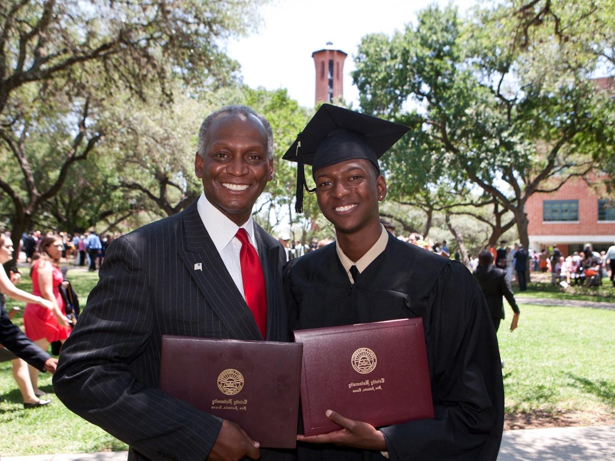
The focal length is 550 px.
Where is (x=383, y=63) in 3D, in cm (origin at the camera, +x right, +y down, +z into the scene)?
(288, -637, 2075)

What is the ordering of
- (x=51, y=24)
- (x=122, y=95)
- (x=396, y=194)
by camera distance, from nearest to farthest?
1. (x=51, y=24)
2. (x=122, y=95)
3. (x=396, y=194)

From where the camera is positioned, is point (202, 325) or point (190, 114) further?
point (190, 114)

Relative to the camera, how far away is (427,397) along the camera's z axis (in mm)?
2032

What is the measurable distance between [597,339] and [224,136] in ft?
33.8

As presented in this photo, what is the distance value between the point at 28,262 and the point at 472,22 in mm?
26853

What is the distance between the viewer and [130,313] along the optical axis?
5.92 feet

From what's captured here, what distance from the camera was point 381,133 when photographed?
2.73 meters

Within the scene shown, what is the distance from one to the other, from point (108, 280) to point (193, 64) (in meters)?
10.6

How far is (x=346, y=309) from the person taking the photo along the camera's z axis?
2.37 m

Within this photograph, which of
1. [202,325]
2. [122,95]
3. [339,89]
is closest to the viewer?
[202,325]

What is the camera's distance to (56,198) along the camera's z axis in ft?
111

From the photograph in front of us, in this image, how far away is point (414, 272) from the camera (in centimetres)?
231

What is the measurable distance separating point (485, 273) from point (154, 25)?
807cm

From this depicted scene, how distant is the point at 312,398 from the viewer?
1901mm

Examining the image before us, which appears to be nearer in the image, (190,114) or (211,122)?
(211,122)

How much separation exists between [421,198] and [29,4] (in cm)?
2458

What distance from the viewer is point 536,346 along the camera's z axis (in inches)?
384

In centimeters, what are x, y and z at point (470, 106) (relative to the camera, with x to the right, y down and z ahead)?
(605, -461, 2020)

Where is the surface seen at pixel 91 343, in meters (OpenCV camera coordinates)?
(-0.68, 0.36, 1.74)

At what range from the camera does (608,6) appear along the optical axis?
9.04 metres

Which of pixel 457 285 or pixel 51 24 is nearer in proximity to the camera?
pixel 457 285

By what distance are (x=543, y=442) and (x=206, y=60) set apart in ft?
31.9
